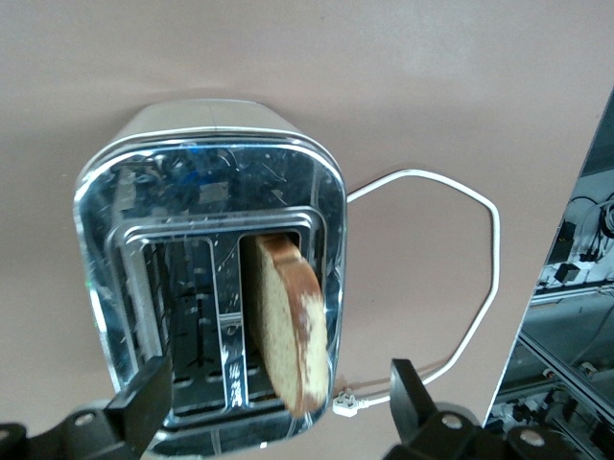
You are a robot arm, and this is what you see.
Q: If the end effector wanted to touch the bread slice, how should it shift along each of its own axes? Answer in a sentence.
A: Move the gripper 0.003 metres left, 0.020 metres up and 0.042 metres forward.
